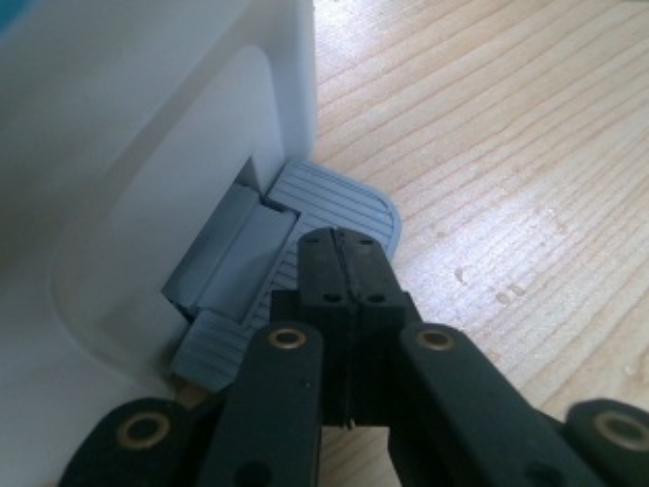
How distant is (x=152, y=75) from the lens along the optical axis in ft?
0.194

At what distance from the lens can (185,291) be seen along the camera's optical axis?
114 mm

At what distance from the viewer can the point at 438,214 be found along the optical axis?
142 millimetres

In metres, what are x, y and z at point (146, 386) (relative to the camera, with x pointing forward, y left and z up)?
(0.085, 0.035, -0.028)

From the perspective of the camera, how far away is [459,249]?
0.136 meters

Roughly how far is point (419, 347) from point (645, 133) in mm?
132

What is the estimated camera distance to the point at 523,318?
12.5 cm

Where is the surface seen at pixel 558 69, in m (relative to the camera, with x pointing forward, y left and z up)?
(0.169, -0.084, 0.063)

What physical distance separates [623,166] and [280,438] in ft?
0.474

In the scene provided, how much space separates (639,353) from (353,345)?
86mm

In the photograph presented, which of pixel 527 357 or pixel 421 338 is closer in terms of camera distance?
pixel 421 338

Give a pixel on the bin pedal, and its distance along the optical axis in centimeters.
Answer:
(332,199), 13.0 centimeters

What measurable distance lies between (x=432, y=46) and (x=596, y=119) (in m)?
0.064

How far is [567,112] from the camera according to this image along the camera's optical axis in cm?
15.9

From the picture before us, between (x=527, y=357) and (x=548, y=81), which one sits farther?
(x=548, y=81)

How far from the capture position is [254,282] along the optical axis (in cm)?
11.7

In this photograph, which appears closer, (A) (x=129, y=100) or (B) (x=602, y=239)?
(A) (x=129, y=100)

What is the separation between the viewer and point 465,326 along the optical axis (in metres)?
0.124
